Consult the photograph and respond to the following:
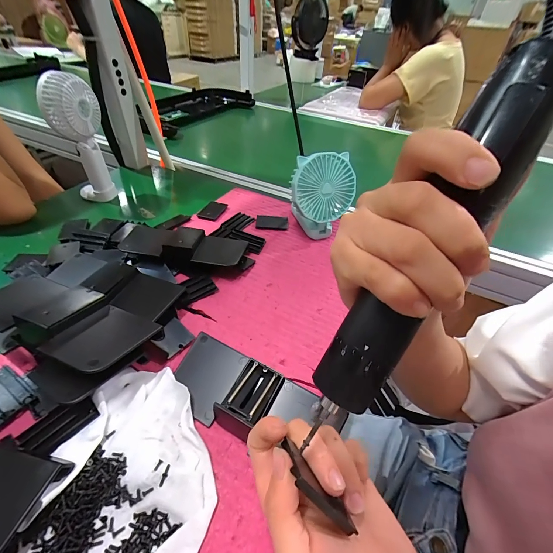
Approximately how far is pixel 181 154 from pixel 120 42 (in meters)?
0.71

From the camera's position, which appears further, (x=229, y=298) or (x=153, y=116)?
(x=153, y=116)

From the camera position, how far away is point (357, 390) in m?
0.14

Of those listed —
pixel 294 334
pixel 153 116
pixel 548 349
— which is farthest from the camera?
pixel 153 116

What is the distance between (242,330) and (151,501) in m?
0.17

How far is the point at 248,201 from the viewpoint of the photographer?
21.33 inches

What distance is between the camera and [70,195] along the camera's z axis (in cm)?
52.5

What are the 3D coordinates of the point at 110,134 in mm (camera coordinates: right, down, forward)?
(-348, -297, 587)

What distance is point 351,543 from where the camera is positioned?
0.16 m

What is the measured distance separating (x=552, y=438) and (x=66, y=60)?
2055mm

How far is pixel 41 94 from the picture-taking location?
1.293ft

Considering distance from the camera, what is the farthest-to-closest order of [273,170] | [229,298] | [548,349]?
[273,170] → [229,298] → [548,349]

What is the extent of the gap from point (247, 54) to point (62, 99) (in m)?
0.96

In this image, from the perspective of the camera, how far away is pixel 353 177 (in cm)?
42.2

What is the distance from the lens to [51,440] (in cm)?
23.1

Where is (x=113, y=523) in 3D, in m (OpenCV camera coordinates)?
(-0.117, 0.177, 0.200)

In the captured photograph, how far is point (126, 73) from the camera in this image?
0.53 metres

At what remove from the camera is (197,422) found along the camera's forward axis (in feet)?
0.83

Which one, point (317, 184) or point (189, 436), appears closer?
point (189, 436)

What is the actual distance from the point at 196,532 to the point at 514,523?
0.742 feet

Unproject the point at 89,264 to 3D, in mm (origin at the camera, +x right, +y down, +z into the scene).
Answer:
(-236, -15, 353)

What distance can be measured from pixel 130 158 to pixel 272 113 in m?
0.66

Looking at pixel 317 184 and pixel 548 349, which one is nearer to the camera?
pixel 548 349
